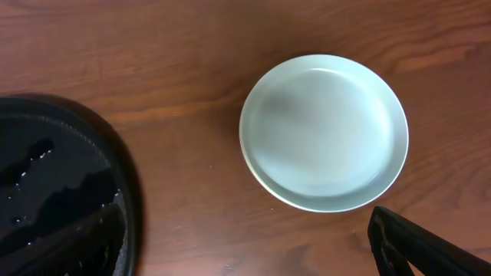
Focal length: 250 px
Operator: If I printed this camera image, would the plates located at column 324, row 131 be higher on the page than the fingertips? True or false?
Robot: True.
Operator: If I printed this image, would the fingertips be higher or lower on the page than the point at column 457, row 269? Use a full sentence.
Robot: In the image, the fingertips appear higher than the point at column 457, row 269.
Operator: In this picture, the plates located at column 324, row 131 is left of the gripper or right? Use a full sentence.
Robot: With the gripper as reference, the plates located at column 324, row 131 sits to the right.
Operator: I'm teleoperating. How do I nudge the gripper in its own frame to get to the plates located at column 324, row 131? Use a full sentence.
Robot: Using the gripper's own axes, the move from the fingertips to the plates located at column 324, row 131 is 9.8 centimeters right, 5.0 centimeters down and 21.1 centimeters forward.
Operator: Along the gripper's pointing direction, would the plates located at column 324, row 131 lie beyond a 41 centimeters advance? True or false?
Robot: False.
